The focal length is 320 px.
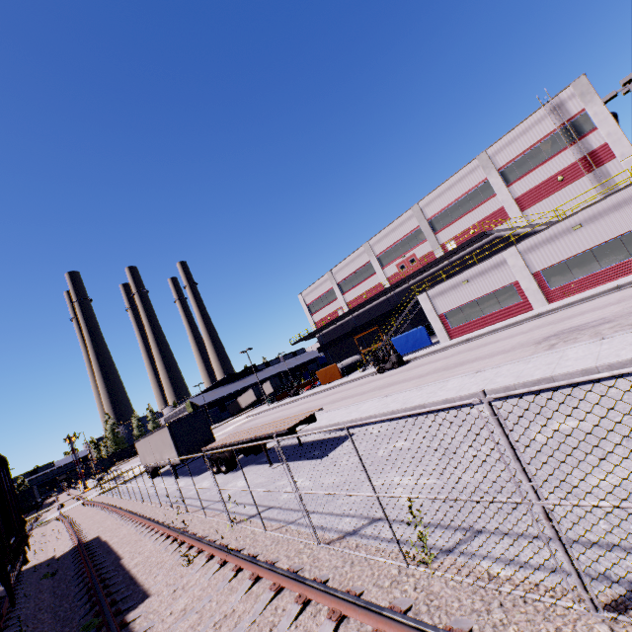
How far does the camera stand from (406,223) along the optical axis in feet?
124

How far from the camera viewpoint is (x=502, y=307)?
83.3 feet

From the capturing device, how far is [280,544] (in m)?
6.46

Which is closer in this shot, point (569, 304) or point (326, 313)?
point (569, 304)

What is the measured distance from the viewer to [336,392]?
3070 cm

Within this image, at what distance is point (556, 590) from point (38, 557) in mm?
23097

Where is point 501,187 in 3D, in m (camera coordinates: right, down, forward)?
(17.70, -12.32, 30.20)

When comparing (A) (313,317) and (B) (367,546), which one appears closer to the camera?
(B) (367,546)

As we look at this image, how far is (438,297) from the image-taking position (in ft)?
94.3

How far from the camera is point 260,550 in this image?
21.5ft

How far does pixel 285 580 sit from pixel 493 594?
309 cm

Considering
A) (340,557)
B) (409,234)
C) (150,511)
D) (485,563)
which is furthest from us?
(409,234)

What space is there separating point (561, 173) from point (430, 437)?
29.5 meters

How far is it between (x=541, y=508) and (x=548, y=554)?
1389 millimetres

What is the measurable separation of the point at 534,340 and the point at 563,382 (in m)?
15.0

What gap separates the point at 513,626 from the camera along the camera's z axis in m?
2.97

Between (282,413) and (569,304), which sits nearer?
(569,304)

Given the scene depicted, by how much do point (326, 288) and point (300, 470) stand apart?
38.5 metres

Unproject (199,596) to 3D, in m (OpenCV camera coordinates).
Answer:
(-2.17, 5.24, 5.90)

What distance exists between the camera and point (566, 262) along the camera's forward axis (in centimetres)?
2197

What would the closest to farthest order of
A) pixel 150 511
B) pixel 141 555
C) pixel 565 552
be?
pixel 565 552 → pixel 141 555 → pixel 150 511

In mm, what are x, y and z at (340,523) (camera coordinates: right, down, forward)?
(490, 4214, 6406)

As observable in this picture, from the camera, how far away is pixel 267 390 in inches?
2987
